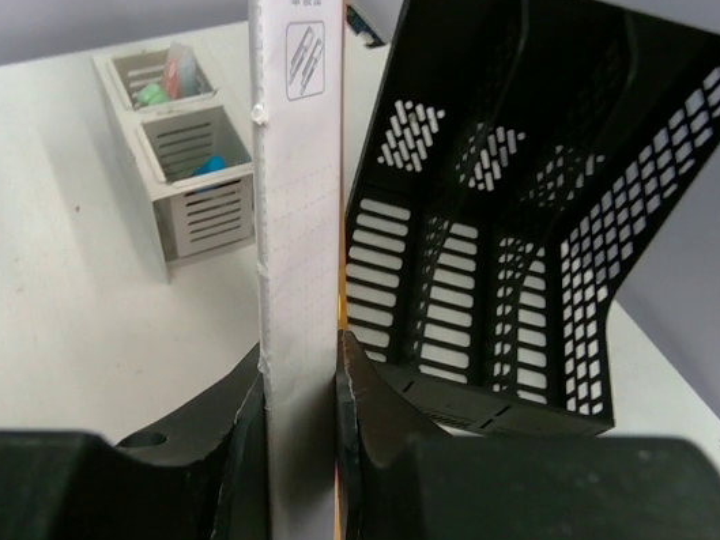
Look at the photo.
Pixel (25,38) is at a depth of 65.2 cm.
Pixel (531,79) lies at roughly 47.7 cm from the camera.
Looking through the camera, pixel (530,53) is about 45.7 cm away.
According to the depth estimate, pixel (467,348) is 54.2 cm from the camera.
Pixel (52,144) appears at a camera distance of 58.3 cm.
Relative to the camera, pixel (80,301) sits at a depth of 48.8 cm.
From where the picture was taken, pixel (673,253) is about 56.0 cm away.
